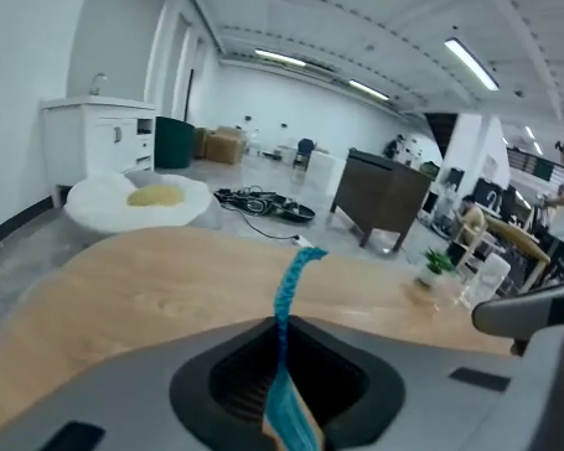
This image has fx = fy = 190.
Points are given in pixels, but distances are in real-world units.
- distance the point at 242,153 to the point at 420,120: 5.76 m
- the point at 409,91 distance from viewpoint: 3.51 m
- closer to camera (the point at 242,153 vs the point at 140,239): the point at 140,239
